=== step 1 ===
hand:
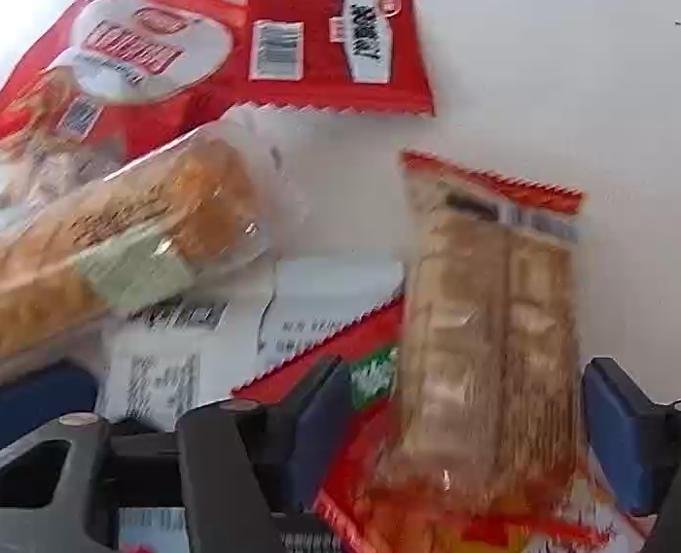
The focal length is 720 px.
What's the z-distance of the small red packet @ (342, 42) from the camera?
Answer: Around 23.0 cm.
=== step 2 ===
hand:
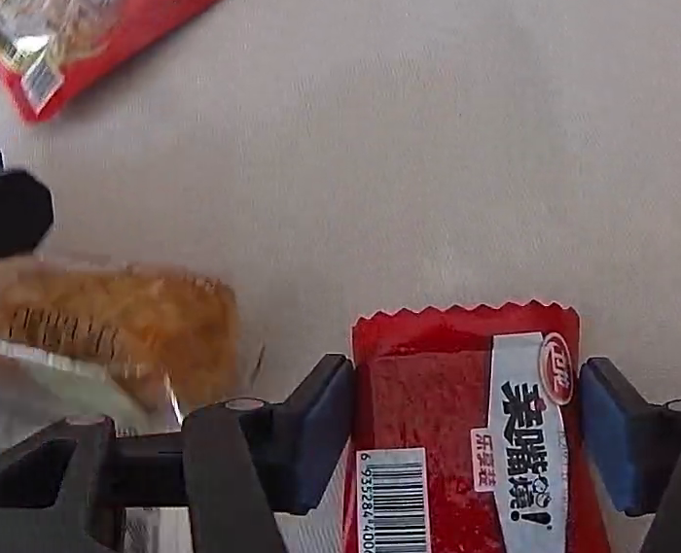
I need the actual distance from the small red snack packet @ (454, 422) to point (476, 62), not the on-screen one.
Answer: Around 13.0 cm.
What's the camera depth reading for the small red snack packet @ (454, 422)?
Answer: Around 12.6 cm.
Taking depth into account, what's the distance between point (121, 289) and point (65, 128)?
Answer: Around 8.9 cm.
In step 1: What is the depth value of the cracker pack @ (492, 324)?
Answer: Around 15.7 cm.
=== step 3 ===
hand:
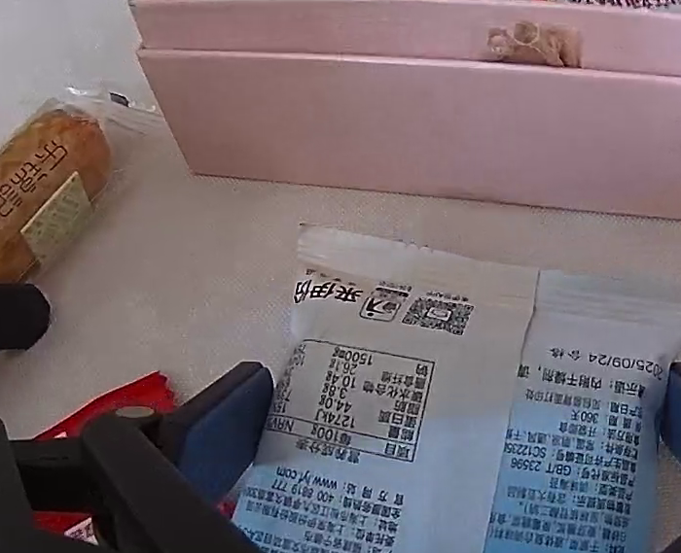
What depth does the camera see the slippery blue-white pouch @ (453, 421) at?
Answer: Around 13.0 cm.
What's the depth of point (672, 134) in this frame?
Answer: Around 15.9 cm.
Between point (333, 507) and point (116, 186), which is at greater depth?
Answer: Point (116, 186).
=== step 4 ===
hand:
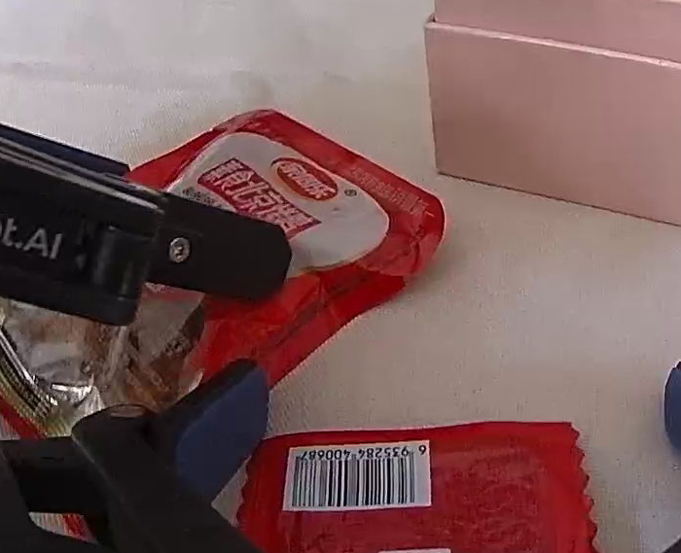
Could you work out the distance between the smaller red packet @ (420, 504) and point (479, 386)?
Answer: Around 4.3 cm.
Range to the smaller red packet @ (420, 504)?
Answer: Around 12.6 cm.
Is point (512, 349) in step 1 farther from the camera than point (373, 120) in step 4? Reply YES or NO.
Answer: NO.
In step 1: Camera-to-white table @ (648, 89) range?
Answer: Around 21.8 cm.
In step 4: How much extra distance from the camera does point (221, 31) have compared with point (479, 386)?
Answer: Around 14.5 cm.
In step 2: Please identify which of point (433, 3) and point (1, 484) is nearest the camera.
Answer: Point (1, 484).
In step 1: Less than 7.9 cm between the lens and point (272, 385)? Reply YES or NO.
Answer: NO.
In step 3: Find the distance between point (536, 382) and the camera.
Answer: Around 13.0 cm.
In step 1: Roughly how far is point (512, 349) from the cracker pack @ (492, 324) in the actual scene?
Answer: Around 0.7 cm.
